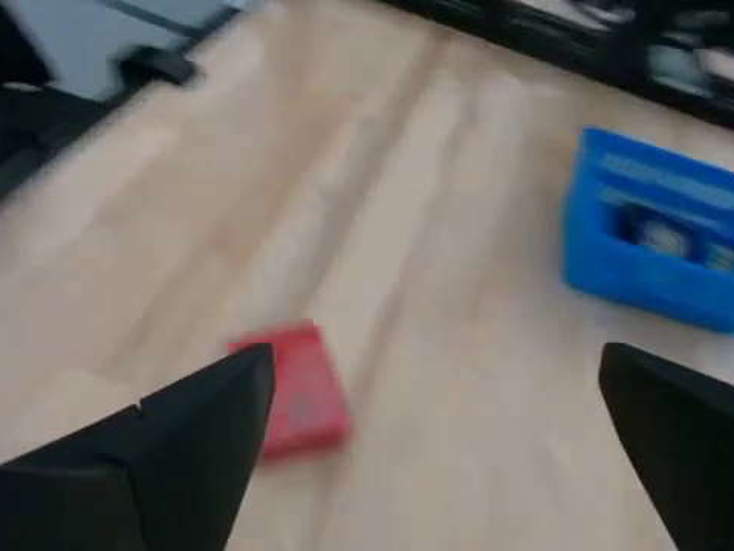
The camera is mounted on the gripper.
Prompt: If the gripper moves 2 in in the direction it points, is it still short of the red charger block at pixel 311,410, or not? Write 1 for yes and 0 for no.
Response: 1

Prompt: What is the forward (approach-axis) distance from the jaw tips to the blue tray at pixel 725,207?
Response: about 0.261 m

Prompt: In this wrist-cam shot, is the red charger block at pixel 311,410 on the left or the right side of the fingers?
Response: left

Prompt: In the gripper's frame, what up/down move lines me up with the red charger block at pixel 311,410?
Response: 0.075 m down

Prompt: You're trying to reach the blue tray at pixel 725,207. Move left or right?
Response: right

